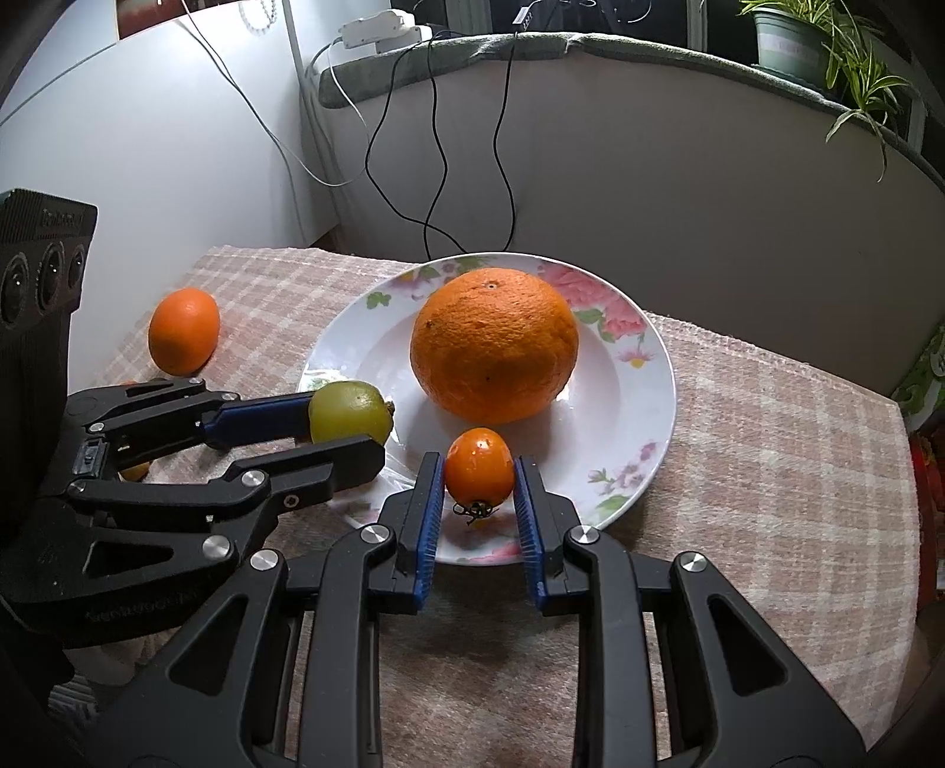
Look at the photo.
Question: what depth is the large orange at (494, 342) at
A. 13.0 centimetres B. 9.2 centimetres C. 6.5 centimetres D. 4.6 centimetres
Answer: A

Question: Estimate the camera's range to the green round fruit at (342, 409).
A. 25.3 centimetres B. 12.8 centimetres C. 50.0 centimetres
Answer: B

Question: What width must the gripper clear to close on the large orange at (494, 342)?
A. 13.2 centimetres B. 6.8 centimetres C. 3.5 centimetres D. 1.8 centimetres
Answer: B

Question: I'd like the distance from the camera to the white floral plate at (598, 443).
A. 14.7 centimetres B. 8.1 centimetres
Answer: A

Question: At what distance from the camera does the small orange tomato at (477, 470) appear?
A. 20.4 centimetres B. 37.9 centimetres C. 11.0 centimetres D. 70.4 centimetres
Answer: C

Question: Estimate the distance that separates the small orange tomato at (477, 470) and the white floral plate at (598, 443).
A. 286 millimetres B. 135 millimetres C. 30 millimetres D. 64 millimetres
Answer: D

